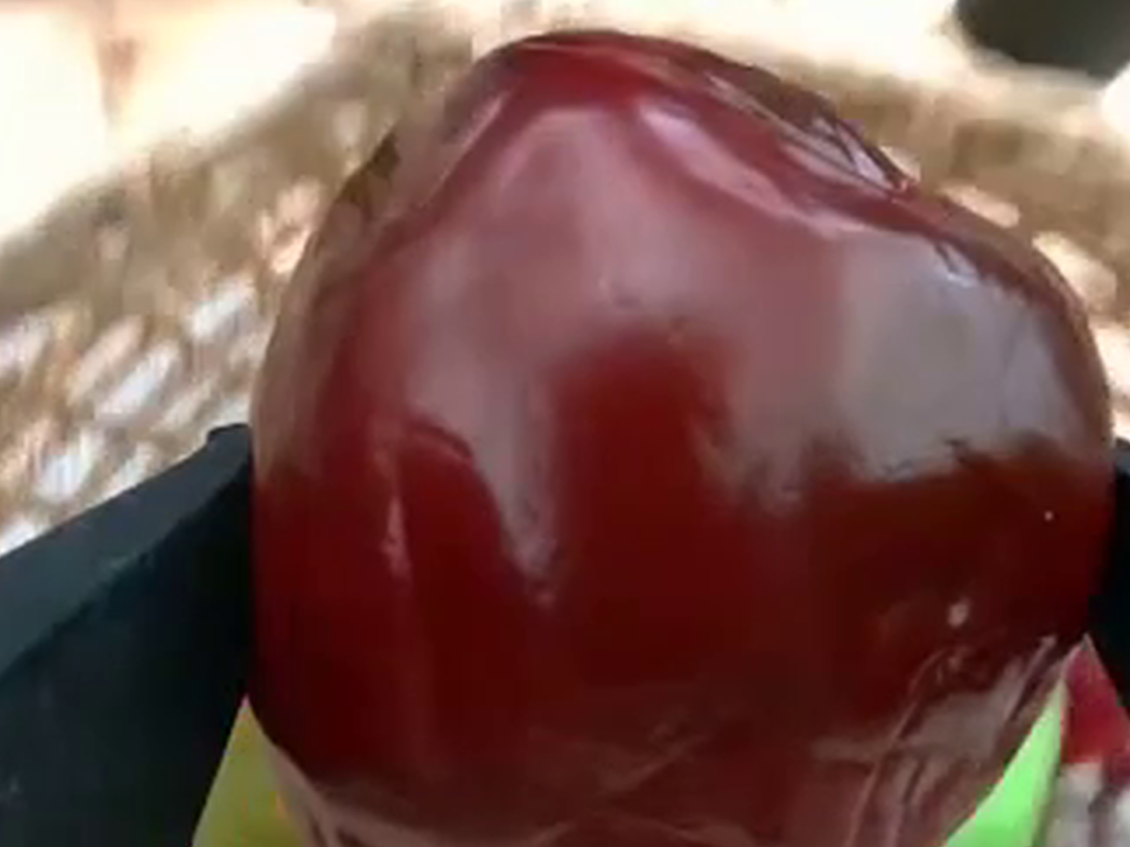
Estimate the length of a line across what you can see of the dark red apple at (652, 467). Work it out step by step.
Actual size ≈ 6.9 cm
Endpoints: (257, 467), (1114, 467)
Apparent size = 1114 - 257 = 857 px
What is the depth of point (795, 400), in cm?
7.7
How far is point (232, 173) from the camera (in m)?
0.194
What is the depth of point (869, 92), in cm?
17.5
